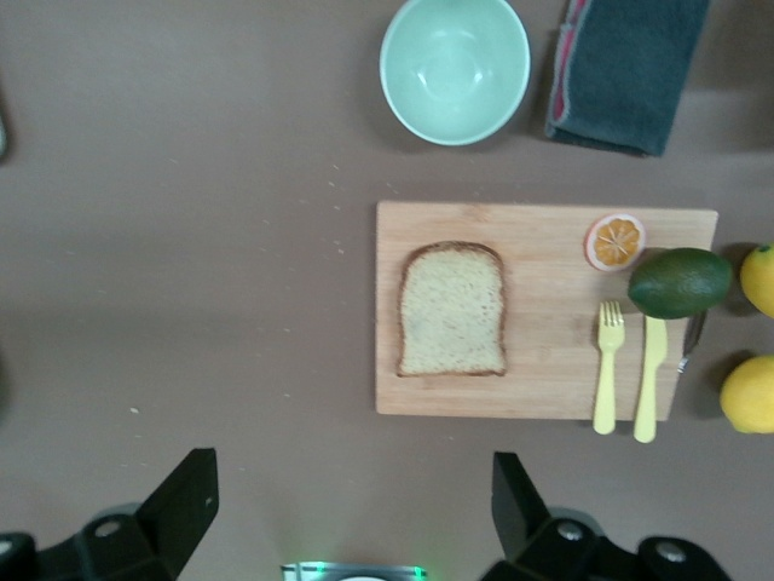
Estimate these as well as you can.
Would pulling the wooden cutting board @ (554, 291) to the left bring it closer to the centre of the photo?
1) no
2) yes
2)
Measuring the gap starting at the gripper and ending at the darker crust, which direction would the ruler point, from the camera's view, left or right?
1) right
2) left
1)
In a selfie-style mirrored version of this photo, is the wooden cutting board @ (554, 291) on the left side?
1) yes
2) no
1)
